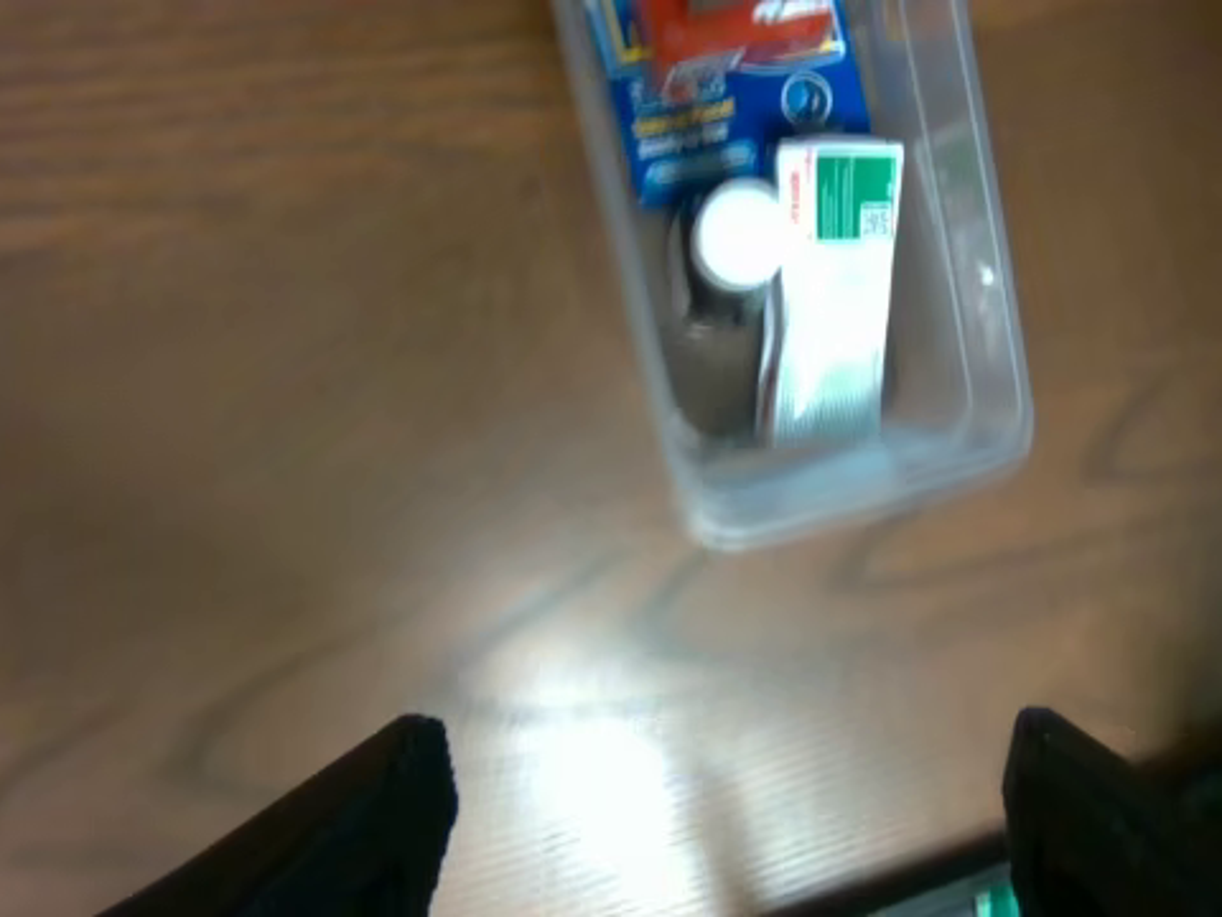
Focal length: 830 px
* **the white cap at (739, 233) real width:** 2.9 cm
* **Euclidean the white cap at (739, 233)–the container at (757, 495):** 10.2 cm
